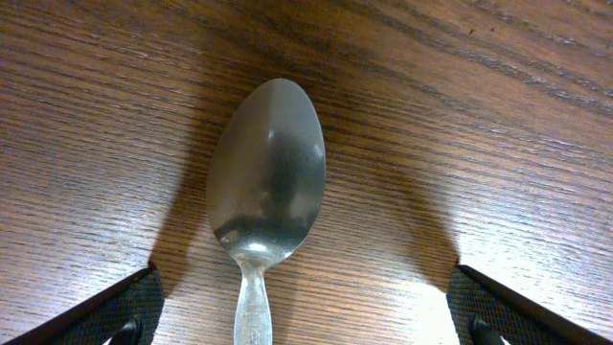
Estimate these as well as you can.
Operator question: how far should I jog the arm left/right and up/down to center on the polished metal spoon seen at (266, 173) (cm)?
Answer: Left 0.8 centimeters; up 4.1 centimeters
how much do we translate the arm in the plane at right angles to the fingers to target the utensil handle
Give it in cm.
Answer: Left 1.4 centimeters; down 0.1 centimeters
